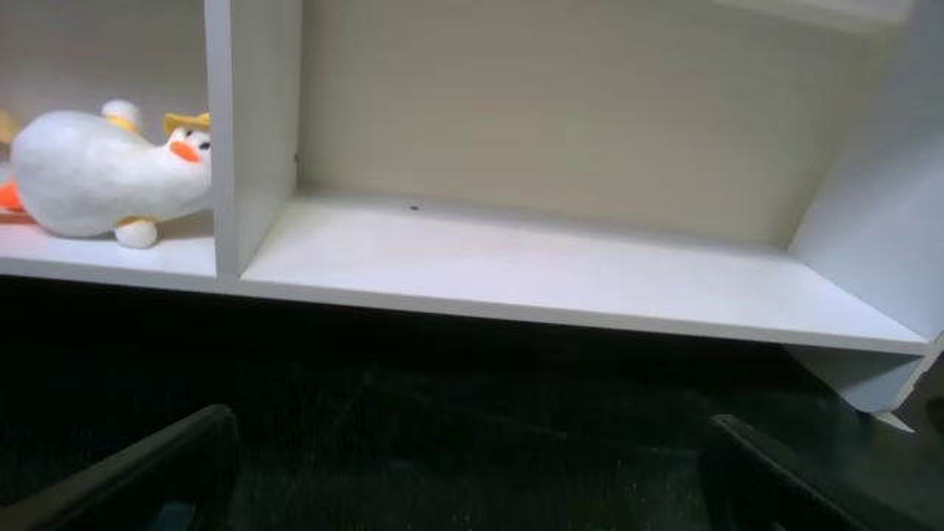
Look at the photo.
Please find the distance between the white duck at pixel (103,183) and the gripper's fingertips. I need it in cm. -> 30.6 cm
